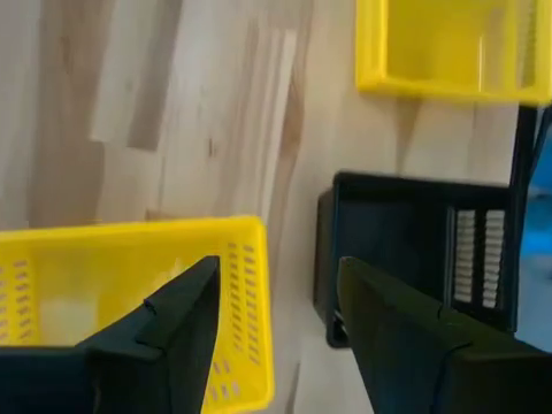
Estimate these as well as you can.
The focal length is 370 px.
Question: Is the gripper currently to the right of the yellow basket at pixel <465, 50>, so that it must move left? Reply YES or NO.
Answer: NO

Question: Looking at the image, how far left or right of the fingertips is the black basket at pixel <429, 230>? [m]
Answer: right: 0.143

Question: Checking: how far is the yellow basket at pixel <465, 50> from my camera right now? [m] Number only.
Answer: 0.329

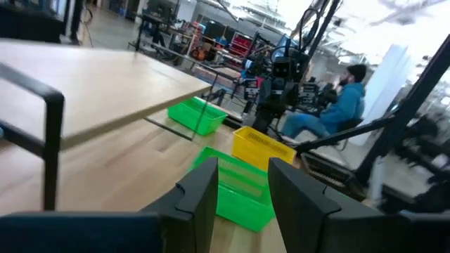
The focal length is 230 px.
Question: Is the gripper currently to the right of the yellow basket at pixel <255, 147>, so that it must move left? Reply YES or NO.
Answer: NO

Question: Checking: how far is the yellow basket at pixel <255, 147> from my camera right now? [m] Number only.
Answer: 0.543

